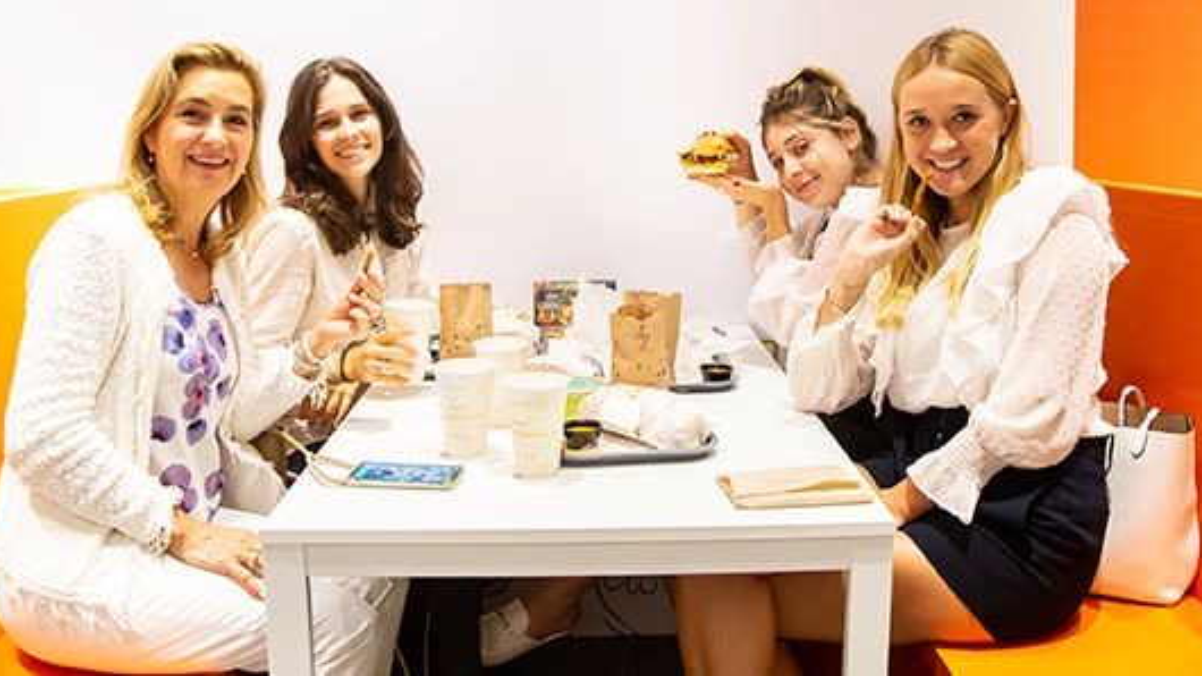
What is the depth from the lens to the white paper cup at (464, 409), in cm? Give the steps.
Edge pixels: (464, 357), (469, 460)
Physical size across the line of sight ~ 15.6 cm
Apparent size = sqrt((469 - 464)**2 + (460 - 357)**2) = 103 px
Focal length ~ 1080 px
Distance = focal length * physical size / apparent size = 1080 * 15.6 / 103 = 163.6 cm
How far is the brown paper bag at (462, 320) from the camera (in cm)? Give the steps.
Edge pixels: (464, 282), (464, 357)
Physical size across the line of sight ~ 15.5 cm
Apparent size = 357 - 282 = 75 px
Distance = focal length * physical size / apparent size = 1080 * 15.5 / 75 = 223.2 cm
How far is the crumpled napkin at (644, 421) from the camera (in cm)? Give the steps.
Edge pixels: (584, 397), (710, 437)
Physical size across the line of sight ~ 21.3 cm
Apparent size = sqrt((710 - 584)**2 + (437 - 397)**2) = 132 px
Distance = focal length * physical size / apparent size = 1080 * 21.3 / 132 = 174.3 cm
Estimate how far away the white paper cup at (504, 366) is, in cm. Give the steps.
Edge pixels: (483, 338), (506, 425)
Physical size across the line of sight ~ 16.1 cm
Apparent size = sqrt((506 - 483)**2 + (425 - 338)**2) = 90 px
Distance = focal length * physical size / apparent size = 1080 * 16.1 / 90 = 193.2 cm
